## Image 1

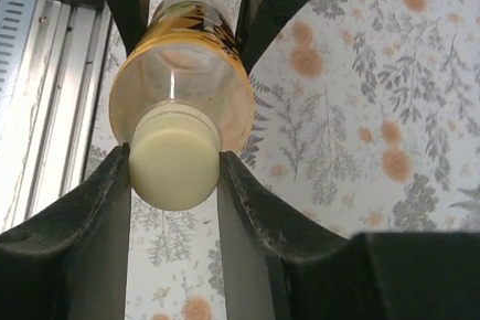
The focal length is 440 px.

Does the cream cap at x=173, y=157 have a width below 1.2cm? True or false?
false
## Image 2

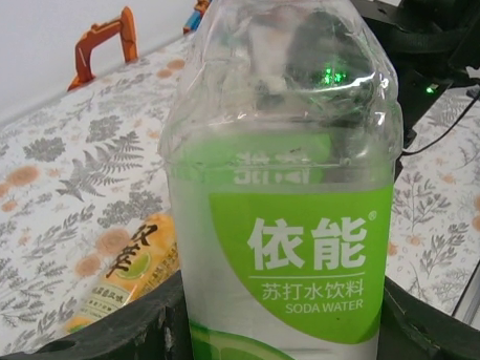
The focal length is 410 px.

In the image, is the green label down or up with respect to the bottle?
down
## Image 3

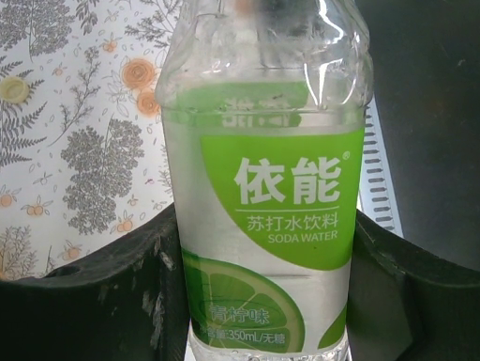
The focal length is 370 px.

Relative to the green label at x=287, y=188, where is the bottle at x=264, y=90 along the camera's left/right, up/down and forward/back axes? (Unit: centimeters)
left: 0.6cm, up: 2.2cm and back: 0.8cm
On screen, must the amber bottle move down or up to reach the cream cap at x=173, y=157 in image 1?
down
